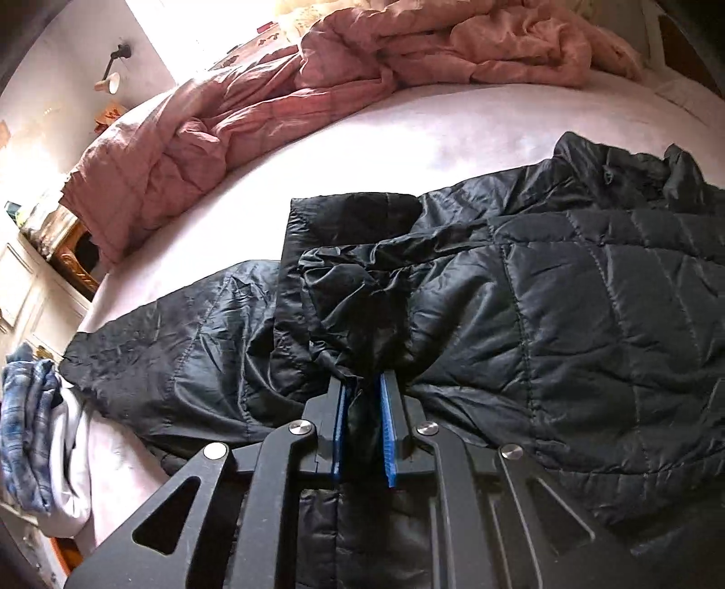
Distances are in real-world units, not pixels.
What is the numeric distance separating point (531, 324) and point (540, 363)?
18 mm

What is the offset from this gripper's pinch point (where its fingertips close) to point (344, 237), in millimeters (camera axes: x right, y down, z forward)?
(-8, -70, 16)

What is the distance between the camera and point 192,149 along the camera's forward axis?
0.37m

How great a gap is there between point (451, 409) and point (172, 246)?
43.4cm

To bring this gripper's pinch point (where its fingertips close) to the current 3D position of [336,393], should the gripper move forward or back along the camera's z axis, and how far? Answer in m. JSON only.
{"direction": "back", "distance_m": 0.034}

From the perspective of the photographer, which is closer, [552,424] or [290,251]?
[552,424]

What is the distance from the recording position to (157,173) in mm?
374

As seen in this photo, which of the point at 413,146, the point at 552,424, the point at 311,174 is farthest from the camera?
the point at 311,174

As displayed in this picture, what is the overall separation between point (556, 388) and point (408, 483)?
2.64 inches

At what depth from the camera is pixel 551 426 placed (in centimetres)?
7.6

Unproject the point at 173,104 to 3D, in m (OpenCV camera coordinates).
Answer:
(-0.347, -0.369, 0.329)

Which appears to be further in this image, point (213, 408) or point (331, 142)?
point (331, 142)

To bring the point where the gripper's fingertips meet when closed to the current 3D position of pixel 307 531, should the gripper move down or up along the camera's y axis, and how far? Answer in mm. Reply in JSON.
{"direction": "down", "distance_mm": 55}

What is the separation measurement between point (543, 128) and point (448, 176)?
6.01 inches

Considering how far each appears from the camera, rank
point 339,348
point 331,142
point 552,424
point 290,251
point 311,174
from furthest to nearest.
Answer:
1. point 331,142
2. point 311,174
3. point 290,251
4. point 339,348
5. point 552,424

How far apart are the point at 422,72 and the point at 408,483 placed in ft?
1.88

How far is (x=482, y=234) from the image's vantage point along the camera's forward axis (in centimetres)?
14.1

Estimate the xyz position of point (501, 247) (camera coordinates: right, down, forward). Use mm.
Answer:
(74, -29, 131)

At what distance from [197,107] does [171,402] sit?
542 mm

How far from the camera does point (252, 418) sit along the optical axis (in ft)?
0.35

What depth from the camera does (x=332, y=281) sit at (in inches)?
4.73

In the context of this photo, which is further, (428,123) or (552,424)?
(428,123)

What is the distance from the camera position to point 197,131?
362 mm

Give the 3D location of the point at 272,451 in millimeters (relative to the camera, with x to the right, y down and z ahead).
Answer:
(-24, 40, 65)

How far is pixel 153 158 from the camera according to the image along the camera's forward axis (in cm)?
35.4

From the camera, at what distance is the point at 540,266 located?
116 millimetres

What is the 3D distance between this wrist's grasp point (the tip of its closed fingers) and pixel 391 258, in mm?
59
